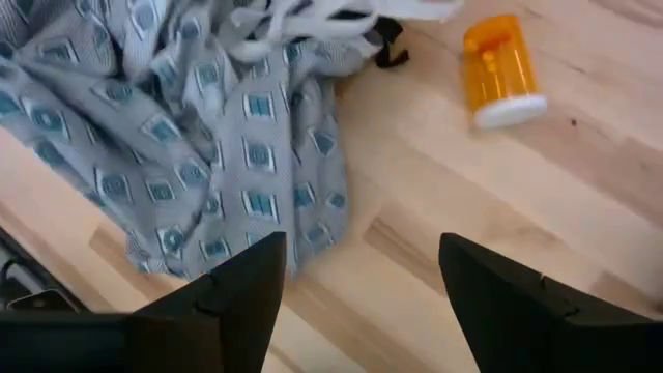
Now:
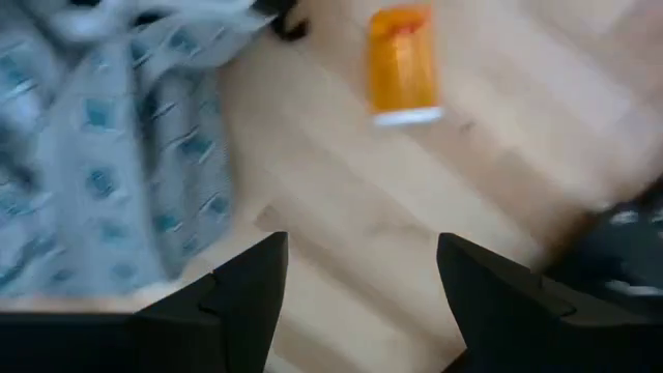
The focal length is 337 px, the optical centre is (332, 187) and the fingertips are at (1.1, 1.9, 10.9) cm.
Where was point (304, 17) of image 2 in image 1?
[404, 47]
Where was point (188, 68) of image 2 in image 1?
[322, 74]
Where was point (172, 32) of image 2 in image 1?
[314, 46]
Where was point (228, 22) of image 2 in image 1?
[349, 45]
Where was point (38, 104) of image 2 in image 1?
[220, 99]
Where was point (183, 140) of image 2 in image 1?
[316, 130]
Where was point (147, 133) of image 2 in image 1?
[293, 117]
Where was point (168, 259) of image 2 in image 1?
[298, 241]
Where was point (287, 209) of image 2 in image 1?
[395, 221]
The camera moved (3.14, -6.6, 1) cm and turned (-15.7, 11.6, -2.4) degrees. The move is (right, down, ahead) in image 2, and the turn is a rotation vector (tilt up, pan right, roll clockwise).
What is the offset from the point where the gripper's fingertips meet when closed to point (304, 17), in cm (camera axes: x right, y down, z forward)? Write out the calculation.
Match in image 1: (404, 47)
Lens distortion: small
With the camera's turn undone = (404, 47) rotated by (15.7, -11.6, 2.4) degrees = (349, -71)
Shift in y = -71 − 17 = -88 px
Pixels from centre = -71 − 187 = -258 px
Depth = (focal length × move down − pixels from centre × move ahead) / shift = (337 × (-6.6) − (-258) × 1) / (-88) = (-2224.2 − (-258)) / (-88) = -1966.2 / (-88) = 22.3 cm
Right of the camera ≈ -1.9 cm
Down from the camera ≈ -11.4 cm
From the fingertips = (right, down, depth) − fingertips = (-1.9, -11.4, 22.3) − (1.1, 1.9, 10.9) = (-3.0, -13.3, 11.4) cm
Is that point where the fingertips would close? no
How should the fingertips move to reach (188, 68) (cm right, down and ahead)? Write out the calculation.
Match in image 1: (322, 74)
Lens distortion: small
With the camera's turn undone = (322, 74) rotated by (15.7, -11.6, 2.4) degrees = (253, -50)
Shift in y = -50 − 68 = -118 px
Pixels from centre = -50 − 187 = -237 px
Depth = (focal length × move down − pixels from centre × move ahead) / shift = (337 × (-6.6) − (-237) × 1) / (-118) = (-2224.2 − (-237)) / (-118) = -1987.2 / (-118) = 16.8 cm
Right of the camera = (x − centre x) × depth / focal length = (188 − 332) × 16.8 / 337 = -7.2 cm
Down from the camera = (y − centre y) × depth / focal length = (68 − 187) × 16.8 / 337 = -5.9 cm
From the fingertips = (right, down, depth) − fingertips = (-7.2, -5.9, 16.8) − (1.1, 1.9, 10.9) = (-8.3, -7.8, 5.9) cm
Is that point where the fingertips would close? no
